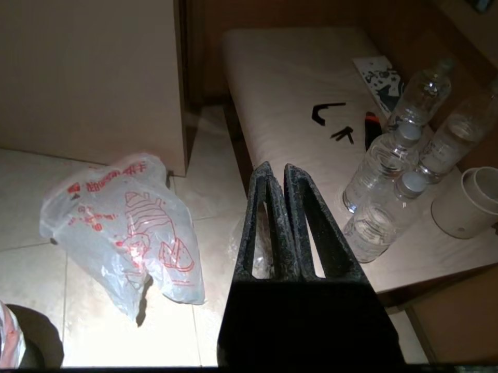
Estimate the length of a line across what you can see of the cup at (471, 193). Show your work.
Real size ≈ 9.7 cm
Opposite edges: (462, 174), (487, 226)
Size in pixels = √((487 − 462)² + (226 − 174)²) = 58 px
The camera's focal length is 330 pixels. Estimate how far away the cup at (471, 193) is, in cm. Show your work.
Distance = focal length × real size / size in pixels = 330 × 9.7 / 58 = 55.2 cm
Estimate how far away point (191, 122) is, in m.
1.19
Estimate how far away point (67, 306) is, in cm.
81.7
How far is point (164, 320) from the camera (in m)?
0.83
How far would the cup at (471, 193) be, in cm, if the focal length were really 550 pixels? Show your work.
Distance = focal length × real size / size in pixels = 550 × 9.7 / 58 = 92.0 cm
